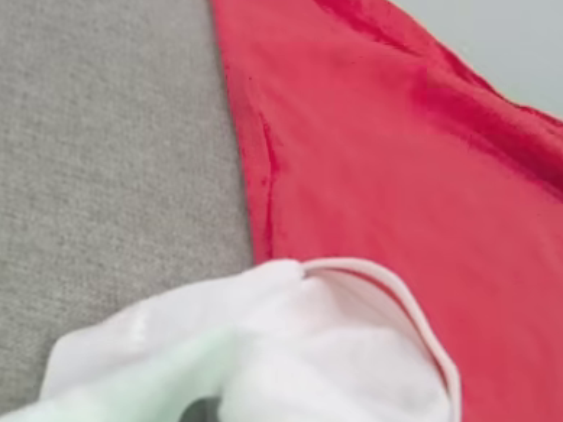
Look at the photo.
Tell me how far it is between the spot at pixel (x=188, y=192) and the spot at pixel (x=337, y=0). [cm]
~17.9 cm
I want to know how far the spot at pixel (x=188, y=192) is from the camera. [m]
~0.201 m
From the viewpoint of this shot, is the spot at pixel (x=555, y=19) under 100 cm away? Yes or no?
yes
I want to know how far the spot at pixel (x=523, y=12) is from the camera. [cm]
~62.3 cm
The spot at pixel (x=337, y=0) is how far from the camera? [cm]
~34.6 cm
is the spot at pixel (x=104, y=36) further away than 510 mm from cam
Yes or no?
no
